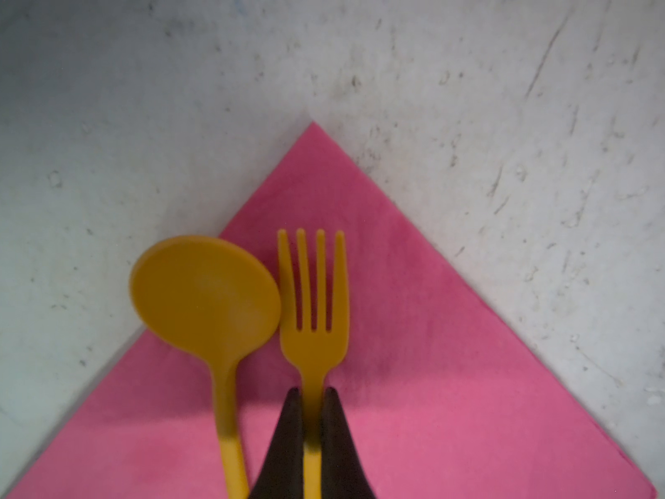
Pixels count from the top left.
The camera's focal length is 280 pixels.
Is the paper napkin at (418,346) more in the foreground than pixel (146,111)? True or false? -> False.
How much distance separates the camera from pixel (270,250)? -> Looks like 8.5 cm.
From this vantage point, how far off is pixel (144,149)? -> 7.7 cm.
